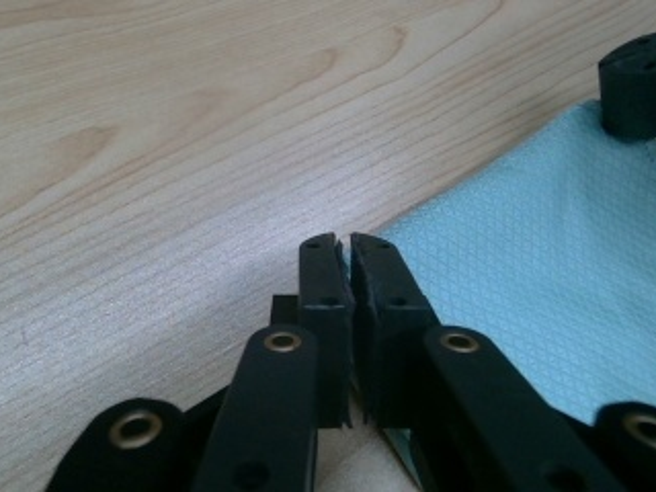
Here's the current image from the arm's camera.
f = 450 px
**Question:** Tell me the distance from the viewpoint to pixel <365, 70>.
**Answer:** 16.3 cm

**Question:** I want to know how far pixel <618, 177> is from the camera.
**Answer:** 14.1 cm

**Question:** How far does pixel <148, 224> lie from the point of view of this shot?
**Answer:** 11.7 cm

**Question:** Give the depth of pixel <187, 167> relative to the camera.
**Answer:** 12.8 cm

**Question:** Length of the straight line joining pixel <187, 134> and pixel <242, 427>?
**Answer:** 10.2 cm

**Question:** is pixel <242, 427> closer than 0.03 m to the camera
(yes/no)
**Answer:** no

